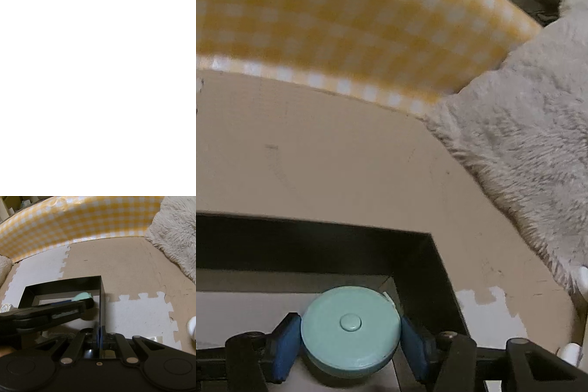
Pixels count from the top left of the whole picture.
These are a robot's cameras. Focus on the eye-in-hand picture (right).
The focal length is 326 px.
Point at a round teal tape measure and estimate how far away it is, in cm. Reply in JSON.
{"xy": [351, 336], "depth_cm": 14.3}
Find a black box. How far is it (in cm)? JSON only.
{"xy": [230, 236], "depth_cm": 14.1}
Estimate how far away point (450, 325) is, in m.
0.16
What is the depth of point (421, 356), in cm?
11.0
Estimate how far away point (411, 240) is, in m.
0.18
